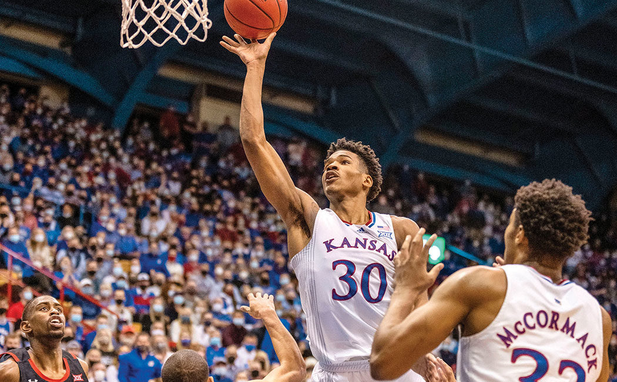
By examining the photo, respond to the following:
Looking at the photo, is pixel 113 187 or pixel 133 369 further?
pixel 113 187

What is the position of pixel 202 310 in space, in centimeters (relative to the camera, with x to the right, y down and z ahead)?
(-140, 158, 934)

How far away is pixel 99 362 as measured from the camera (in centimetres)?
743

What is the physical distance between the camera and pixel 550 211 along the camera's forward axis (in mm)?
2389

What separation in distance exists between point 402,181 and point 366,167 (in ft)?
43.1

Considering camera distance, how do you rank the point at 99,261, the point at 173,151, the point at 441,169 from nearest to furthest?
the point at 99,261 < the point at 173,151 < the point at 441,169

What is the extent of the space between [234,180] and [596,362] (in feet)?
39.8

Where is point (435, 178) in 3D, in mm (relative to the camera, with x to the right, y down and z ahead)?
(3317, -314, 18406)

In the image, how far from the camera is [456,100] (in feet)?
49.4

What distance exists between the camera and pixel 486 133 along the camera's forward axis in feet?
60.4

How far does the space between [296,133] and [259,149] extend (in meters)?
13.3

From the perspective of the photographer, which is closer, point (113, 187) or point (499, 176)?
point (113, 187)

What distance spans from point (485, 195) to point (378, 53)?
18.0ft

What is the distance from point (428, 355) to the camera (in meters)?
3.23

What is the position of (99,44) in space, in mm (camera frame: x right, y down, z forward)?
(-4280, -2983, 14422)

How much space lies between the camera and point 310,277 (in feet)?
10.9

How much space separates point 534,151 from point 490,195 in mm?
1642

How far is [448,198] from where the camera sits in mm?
17391

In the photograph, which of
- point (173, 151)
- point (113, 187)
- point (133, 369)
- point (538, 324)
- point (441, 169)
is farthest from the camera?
point (441, 169)

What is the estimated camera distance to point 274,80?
16047 mm

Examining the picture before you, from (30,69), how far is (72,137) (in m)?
2.43

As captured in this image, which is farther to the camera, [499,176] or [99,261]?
[499,176]

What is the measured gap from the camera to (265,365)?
8922mm
